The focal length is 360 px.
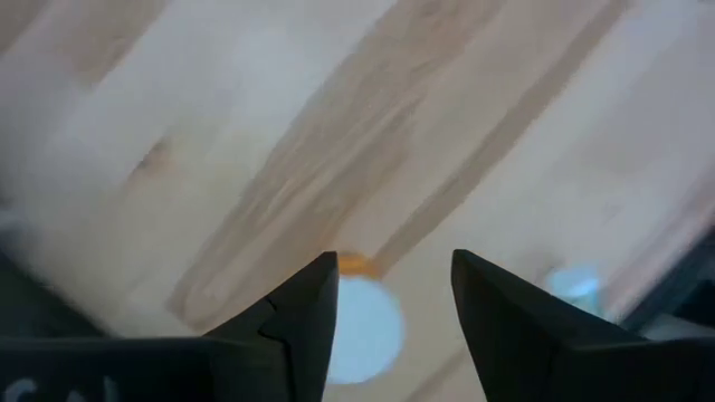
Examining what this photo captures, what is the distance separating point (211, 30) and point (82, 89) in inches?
3.10

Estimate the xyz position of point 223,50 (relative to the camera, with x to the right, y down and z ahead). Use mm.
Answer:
(-76, -85, 200)

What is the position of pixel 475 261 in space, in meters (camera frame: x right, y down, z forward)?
(0.030, 0.015, 0.096)

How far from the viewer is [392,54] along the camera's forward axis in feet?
0.67

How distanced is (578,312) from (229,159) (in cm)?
18.7

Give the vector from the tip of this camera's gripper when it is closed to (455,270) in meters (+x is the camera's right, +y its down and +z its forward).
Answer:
(0.017, 0.000, -0.005)

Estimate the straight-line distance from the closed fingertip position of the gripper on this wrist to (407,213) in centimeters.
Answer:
10.8

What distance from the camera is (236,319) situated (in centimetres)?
6.6

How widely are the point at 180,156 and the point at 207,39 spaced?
6.7 centimetres

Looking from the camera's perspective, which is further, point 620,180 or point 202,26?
point 620,180

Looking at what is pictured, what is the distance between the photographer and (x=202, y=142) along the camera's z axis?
204 millimetres

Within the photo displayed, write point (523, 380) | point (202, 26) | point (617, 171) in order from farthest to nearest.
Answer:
point (617, 171) > point (202, 26) > point (523, 380)

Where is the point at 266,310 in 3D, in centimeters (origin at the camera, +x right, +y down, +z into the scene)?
(-1.8, 2.0, 6.8)

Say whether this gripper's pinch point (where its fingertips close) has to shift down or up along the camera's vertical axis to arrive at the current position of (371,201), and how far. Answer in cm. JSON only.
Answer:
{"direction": "up", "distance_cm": 2.1}

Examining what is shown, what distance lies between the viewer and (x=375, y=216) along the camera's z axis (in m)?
0.21

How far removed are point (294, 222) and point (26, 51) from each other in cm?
17.1

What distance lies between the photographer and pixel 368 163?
211mm

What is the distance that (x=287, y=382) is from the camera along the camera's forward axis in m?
0.06

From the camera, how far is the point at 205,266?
212mm

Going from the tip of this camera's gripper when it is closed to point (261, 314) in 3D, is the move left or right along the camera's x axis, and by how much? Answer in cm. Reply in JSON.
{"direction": "left", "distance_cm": 2.9}

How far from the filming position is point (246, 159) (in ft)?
0.68

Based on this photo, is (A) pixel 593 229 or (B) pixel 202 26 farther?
(A) pixel 593 229

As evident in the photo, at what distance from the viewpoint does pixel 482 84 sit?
209 mm

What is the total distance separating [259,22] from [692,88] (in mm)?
258

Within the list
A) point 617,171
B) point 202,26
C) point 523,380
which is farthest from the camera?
point 617,171

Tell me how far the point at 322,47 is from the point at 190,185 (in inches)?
4.28
